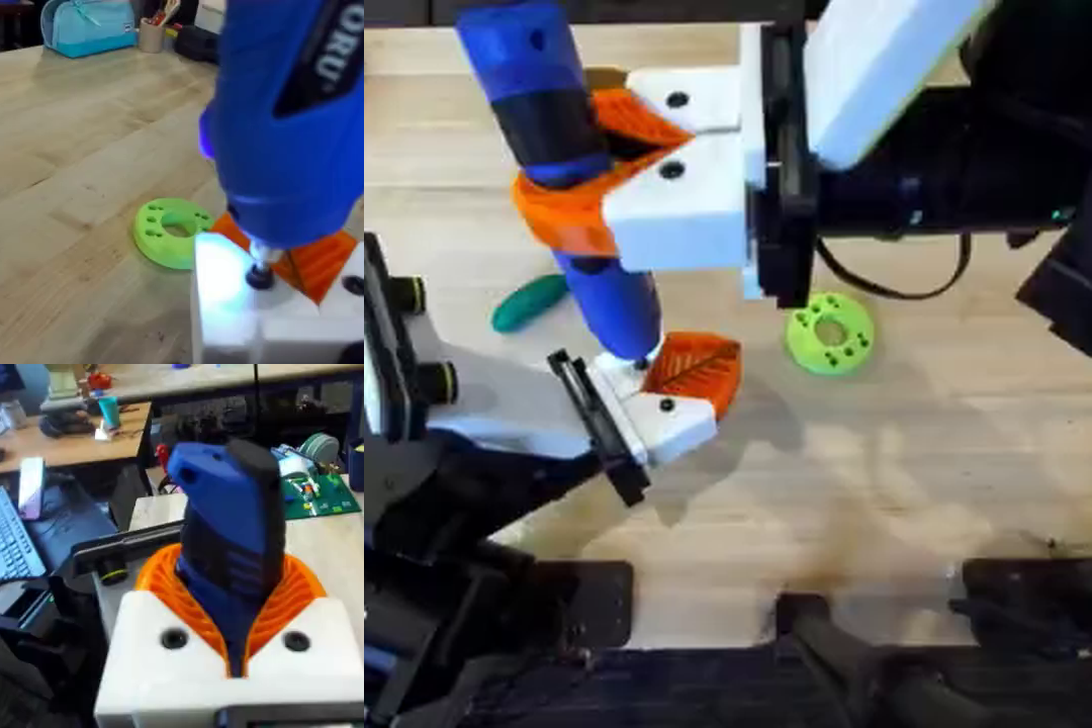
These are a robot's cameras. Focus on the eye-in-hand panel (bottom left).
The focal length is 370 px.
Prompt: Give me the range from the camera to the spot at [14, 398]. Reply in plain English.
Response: From the viewpoint of this photo, the spot at [14, 398] is 84.6 in away.

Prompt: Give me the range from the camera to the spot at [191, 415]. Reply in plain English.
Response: From the viewpoint of this photo, the spot at [191, 415] is 116.7 in away.

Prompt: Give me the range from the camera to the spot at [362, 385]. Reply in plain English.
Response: From the viewpoint of this photo, the spot at [362, 385] is 77.1 in away.

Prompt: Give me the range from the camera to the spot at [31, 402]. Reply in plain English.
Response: From the viewpoint of this photo, the spot at [31, 402] is 93.2 in away.

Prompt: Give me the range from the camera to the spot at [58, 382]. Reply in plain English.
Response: From the viewpoint of this photo, the spot at [58, 382] is 88.1 in away.

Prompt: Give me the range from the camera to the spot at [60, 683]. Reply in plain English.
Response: From the viewpoint of this photo, the spot at [60, 683] is 15.6 in away.

